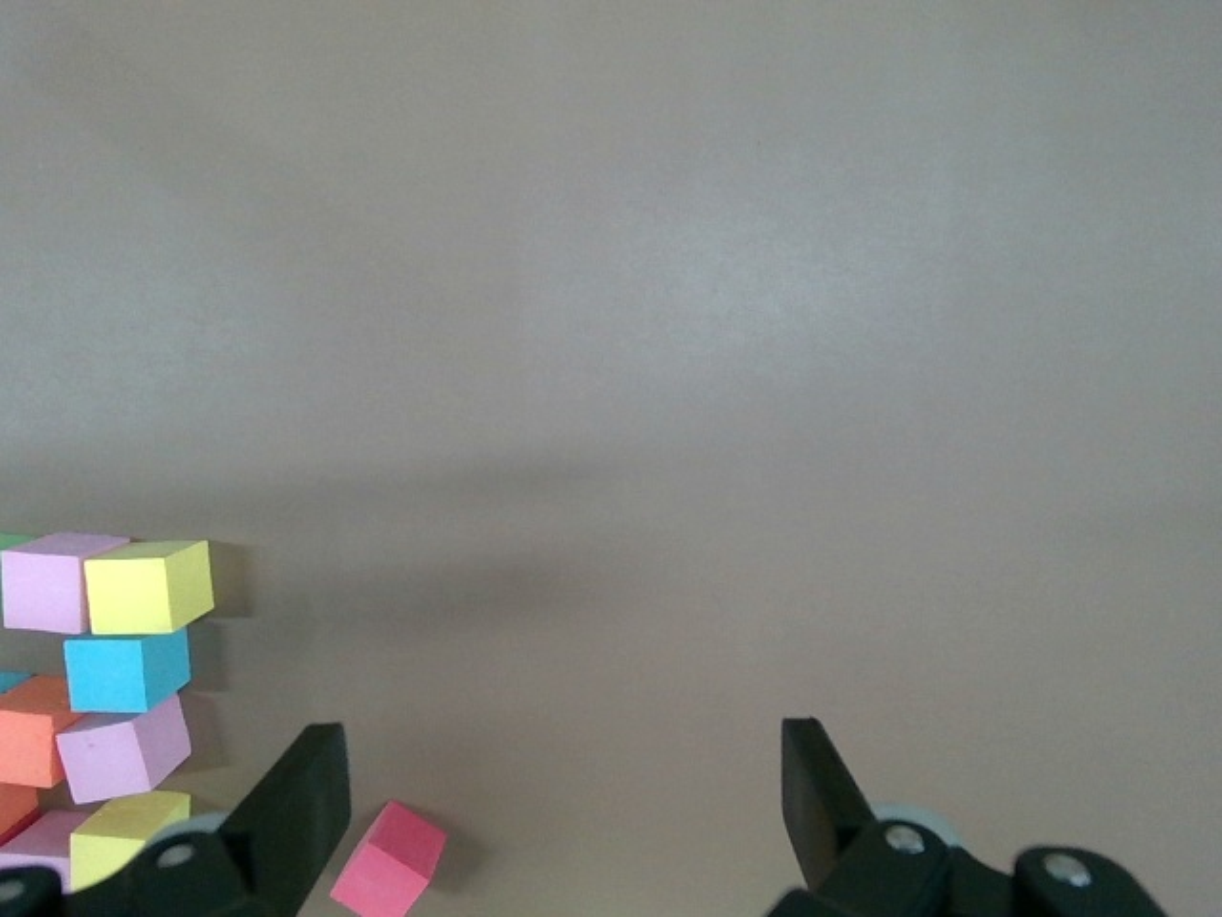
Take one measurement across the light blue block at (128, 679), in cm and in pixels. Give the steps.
True size: about 6.0 cm
Edges: (125, 637), (131, 711)
Apparent size = sqrt((131 - 125)^2 + (711 - 637)^2) = 74 px
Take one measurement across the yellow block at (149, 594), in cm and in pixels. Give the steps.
True size: about 7.4 cm
Edges: (146, 542), (152, 634)
Apparent size = sqrt((152 - 146)^2 + (634 - 542)^2) = 92 px
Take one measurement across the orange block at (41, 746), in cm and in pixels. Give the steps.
True size: about 8.9 cm
Edges: (41, 677), (41, 786)
Apparent size = 786 - 677 = 109 px
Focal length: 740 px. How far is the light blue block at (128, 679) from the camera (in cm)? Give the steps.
Distance from the camera = focal length * true size / apparent size = 740 * 6.0 / 74 = 60.0 cm
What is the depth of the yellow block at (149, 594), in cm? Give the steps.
Distance from the camera = focal length * true size / apparent size = 740 * 7.4 / 92 = 59.5 cm
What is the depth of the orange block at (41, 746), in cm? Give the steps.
Distance from the camera = focal length * true size / apparent size = 740 * 8.9 / 109 = 60.4 cm
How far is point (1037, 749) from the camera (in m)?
0.624
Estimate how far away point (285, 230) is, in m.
0.579
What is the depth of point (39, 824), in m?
0.625
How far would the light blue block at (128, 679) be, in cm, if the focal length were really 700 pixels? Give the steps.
Distance from the camera = focal length * true size / apparent size = 700 * 6.0 / 74 = 56.8 cm
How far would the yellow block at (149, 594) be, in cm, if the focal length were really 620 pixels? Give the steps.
Distance from the camera = focal length * true size / apparent size = 620 * 7.4 / 92 = 49.9 cm
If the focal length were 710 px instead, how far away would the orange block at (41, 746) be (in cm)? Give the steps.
Distance from the camera = focal length * true size / apparent size = 710 * 8.9 / 109 = 58.0 cm
